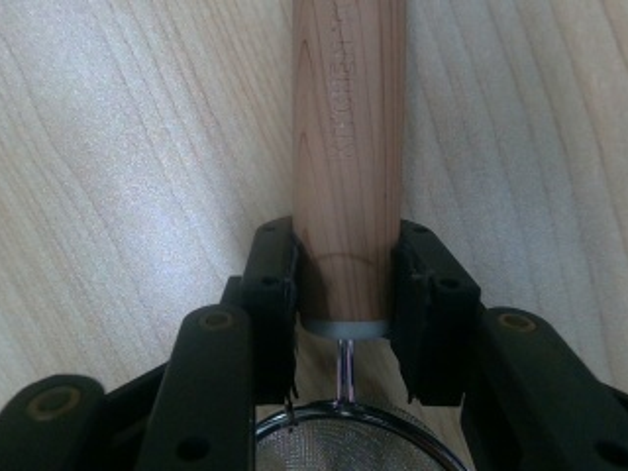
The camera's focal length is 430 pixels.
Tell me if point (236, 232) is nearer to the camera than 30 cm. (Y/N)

Y

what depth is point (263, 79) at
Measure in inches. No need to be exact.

4 in

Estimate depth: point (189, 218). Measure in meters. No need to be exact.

0.11 m

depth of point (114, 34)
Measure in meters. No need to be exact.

0.10 m

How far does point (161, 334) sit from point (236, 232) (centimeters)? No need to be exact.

3 cm

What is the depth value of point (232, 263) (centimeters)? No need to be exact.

11 cm

